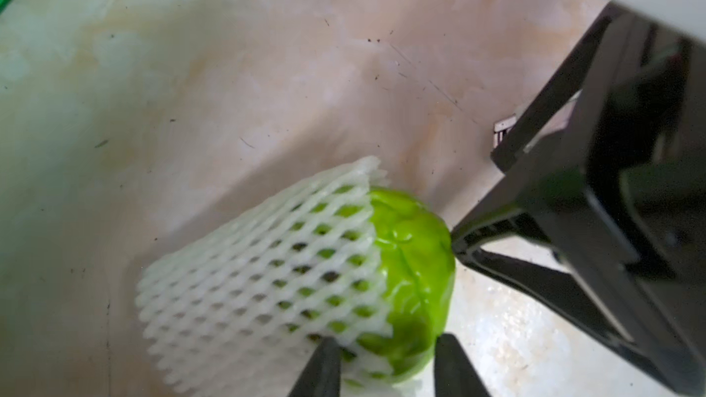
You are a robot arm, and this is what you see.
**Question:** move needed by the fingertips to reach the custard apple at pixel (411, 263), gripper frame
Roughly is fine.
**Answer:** right by 8 millimeters, up by 11 millimeters and forward by 23 millimeters

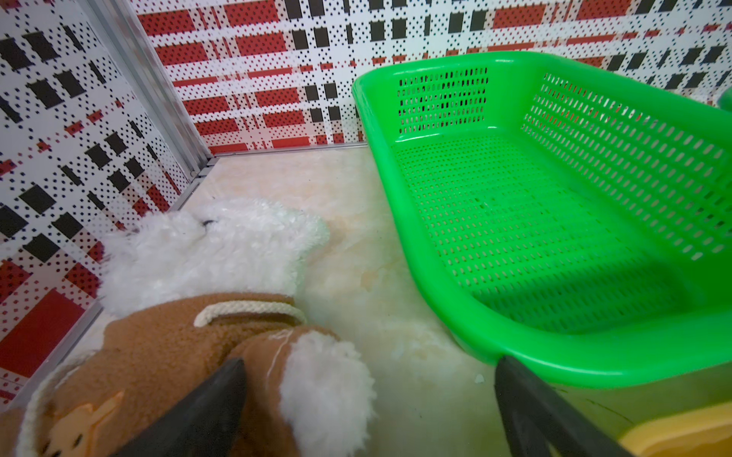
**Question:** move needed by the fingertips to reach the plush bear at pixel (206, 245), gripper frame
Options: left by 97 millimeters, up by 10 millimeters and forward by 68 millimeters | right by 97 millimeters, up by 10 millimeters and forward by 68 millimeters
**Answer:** left by 97 millimeters, up by 10 millimeters and forward by 68 millimeters

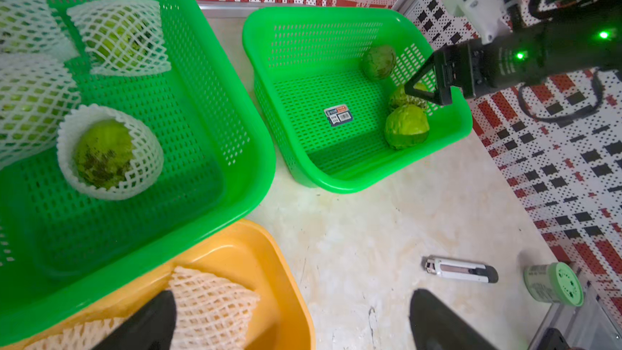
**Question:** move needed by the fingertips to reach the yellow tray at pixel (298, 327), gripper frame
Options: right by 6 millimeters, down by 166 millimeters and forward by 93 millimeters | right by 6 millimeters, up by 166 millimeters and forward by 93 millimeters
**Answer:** right by 6 millimeters, down by 166 millimeters and forward by 93 millimeters

